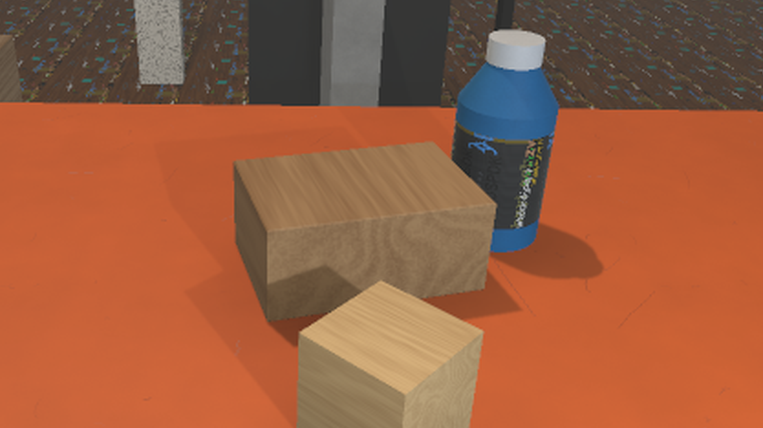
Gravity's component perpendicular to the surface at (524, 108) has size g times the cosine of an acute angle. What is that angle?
58°.
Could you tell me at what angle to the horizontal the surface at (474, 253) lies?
90°.
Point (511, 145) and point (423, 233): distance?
76 millimeters.
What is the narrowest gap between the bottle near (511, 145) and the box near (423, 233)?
6 millimeters.
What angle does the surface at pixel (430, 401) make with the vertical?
0°.
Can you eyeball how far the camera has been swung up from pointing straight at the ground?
61°.
